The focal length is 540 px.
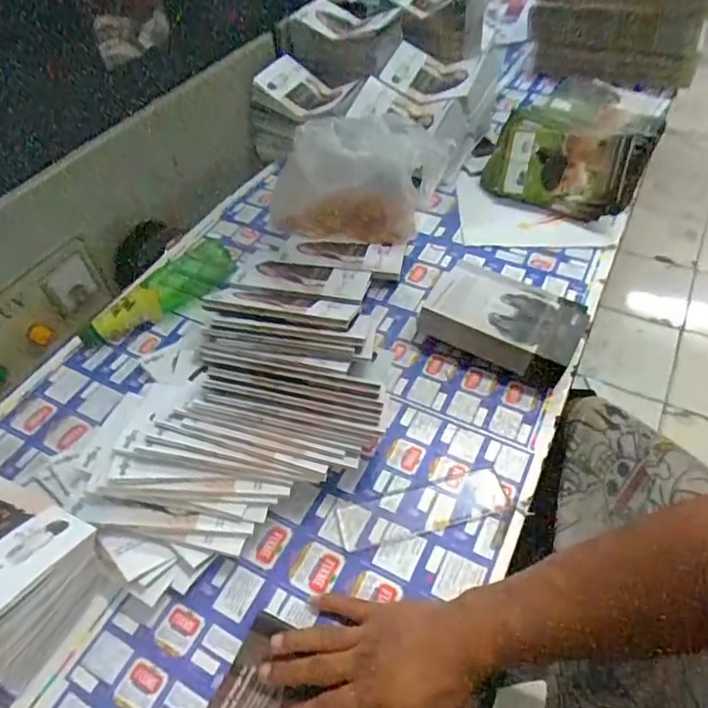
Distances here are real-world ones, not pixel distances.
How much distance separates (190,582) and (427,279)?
19.02 inches

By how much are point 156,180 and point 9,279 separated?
10.19 inches

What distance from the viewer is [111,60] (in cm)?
74.6

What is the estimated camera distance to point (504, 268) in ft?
2.445

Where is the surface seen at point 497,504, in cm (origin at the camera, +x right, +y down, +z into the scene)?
(14.0, 14.7, 52.5)

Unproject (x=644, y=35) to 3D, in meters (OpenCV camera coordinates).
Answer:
(0.601, -0.659, 1.111)

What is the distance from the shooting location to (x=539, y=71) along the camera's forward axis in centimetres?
114.9

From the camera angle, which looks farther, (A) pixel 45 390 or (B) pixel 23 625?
(A) pixel 45 390

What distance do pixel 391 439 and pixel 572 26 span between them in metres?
0.926

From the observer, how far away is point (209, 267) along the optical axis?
2.508 ft

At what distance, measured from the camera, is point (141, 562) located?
0.487m

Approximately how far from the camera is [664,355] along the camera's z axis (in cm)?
153.1

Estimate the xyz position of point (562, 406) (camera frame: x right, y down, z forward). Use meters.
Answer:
(0.234, 0.059, 0.603)

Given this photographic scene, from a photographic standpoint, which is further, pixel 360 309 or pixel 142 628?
pixel 360 309

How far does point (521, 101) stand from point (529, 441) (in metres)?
0.849

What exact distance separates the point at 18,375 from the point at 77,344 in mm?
94

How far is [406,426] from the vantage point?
1.965 ft

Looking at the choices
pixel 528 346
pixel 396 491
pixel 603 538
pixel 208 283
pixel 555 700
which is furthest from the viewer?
pixel 208 283

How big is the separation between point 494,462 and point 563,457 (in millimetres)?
87

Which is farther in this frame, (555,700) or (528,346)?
(528,346)

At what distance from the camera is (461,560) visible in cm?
49.6

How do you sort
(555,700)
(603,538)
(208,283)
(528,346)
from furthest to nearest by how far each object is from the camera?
(208,283)
(528,346)
(555,700)
(603,538)

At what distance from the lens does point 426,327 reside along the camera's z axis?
0.655m
